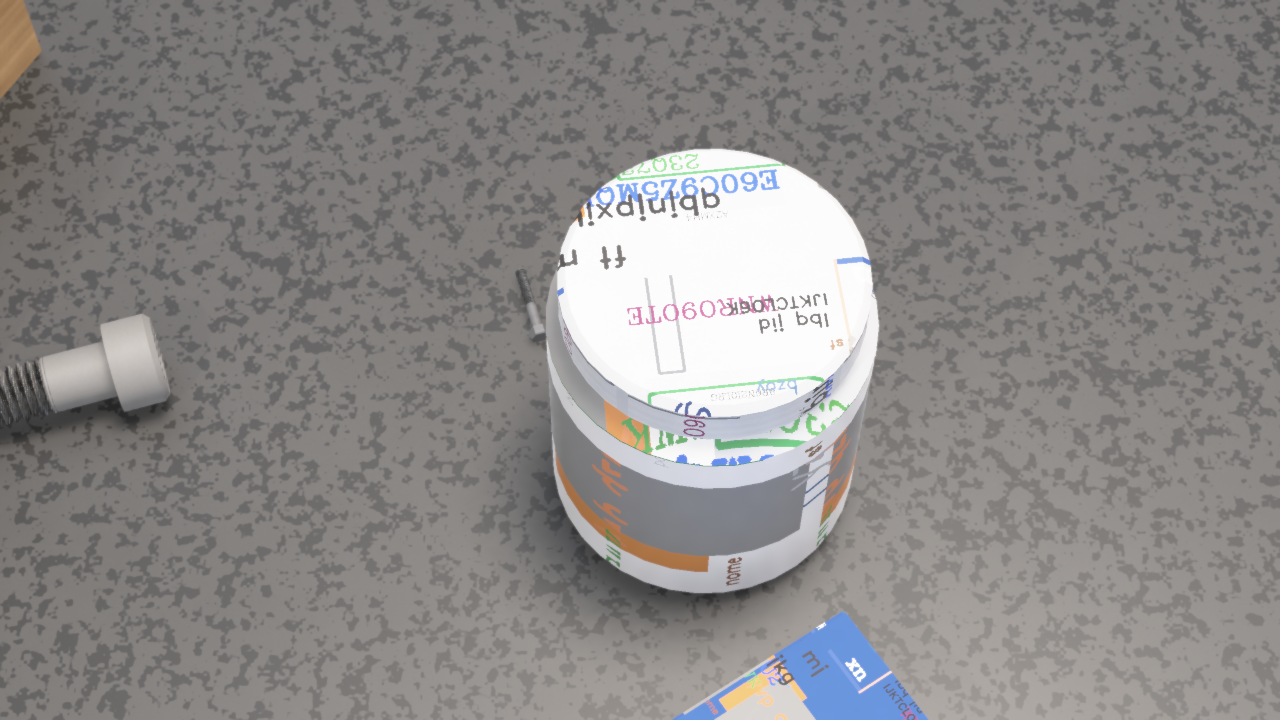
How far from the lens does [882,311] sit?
645 millimetres

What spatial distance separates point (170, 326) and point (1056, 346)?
0.251 m

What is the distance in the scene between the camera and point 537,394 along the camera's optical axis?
2.069 ft

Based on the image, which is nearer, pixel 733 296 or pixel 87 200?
pixel 733 296

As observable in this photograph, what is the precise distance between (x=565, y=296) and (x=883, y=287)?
14.7 centimetres

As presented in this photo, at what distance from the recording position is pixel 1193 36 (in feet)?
2.279

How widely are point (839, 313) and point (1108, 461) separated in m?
0.130

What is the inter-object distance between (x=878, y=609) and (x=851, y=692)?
46 mm

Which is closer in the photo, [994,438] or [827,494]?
[827,494]

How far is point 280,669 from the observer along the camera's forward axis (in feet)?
1.933

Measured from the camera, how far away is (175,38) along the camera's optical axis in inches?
27.23

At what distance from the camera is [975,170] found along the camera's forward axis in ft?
2.196

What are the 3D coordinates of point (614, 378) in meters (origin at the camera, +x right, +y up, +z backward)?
(-0.006, -0.004, -0.521)

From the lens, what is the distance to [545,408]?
2.061 feet

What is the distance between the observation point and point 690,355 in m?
0.522

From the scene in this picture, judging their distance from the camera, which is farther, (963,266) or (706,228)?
(963,266)

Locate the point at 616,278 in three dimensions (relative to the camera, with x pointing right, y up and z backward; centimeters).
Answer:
(-0.6, 1.9, -53.3)
